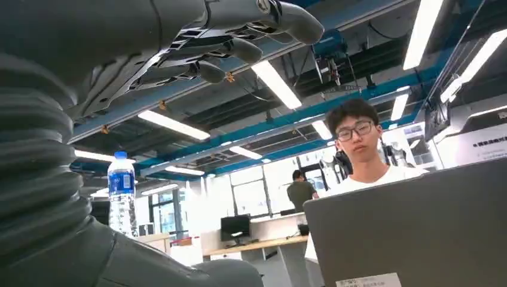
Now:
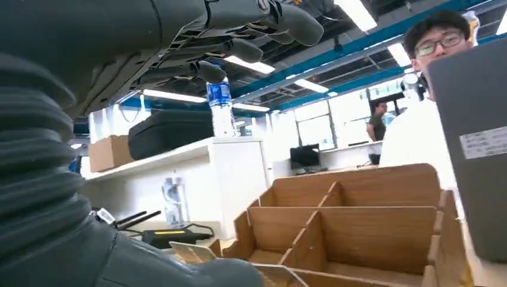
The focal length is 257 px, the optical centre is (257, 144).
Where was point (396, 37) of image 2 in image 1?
[319, 116]
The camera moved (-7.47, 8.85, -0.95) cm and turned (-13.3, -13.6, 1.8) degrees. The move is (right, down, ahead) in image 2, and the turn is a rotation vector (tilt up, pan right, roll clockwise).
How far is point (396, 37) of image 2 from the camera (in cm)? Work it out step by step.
Same point in image 1: (319, 116)
Lens distortion: small
Corrected for the turn = (319, 116) rotated by (13.3, 13.6, -1.8) degrees = (393, 43)
Disparity in y = 43 − 37 = 6 px, too small to triangulate
Depth ≈ 322.5 cm
